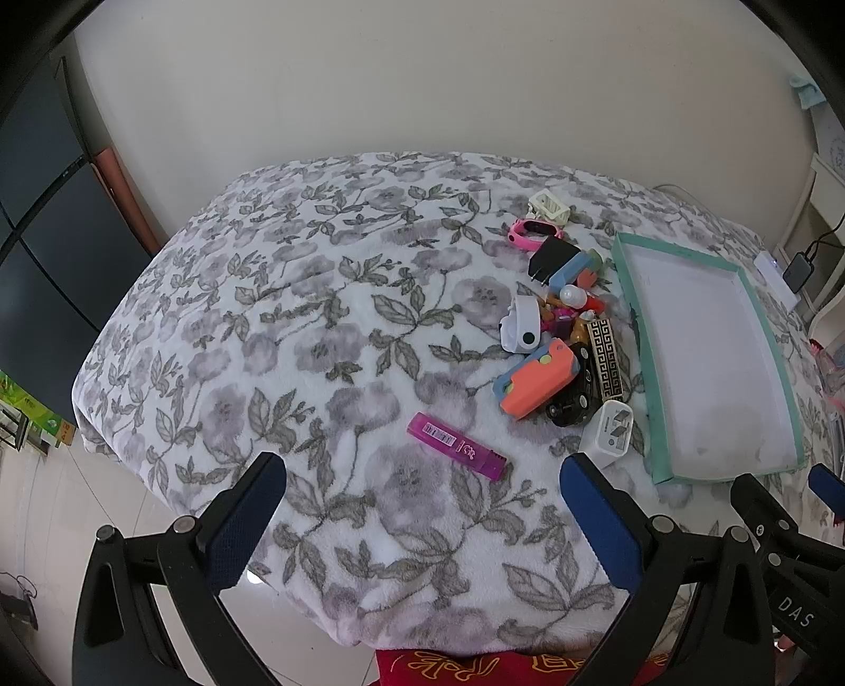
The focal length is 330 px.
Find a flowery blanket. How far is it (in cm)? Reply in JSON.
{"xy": [336, 298], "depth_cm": 34.4}
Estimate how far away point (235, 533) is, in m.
0.07
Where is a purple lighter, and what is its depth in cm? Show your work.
Position in the image: (432, 432)
Opposite edges: (411, 420), (502, 471)
Apparent size = √((502 − 411)² + (471 − 420)²) = 104 px
Physical size ≈ 8.0 cm
Depth = focal length × physical size / apparent size = 330 × 8.0 / 104 = 25.4 cm
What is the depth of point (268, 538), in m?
0.22
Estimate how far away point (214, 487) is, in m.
0.24
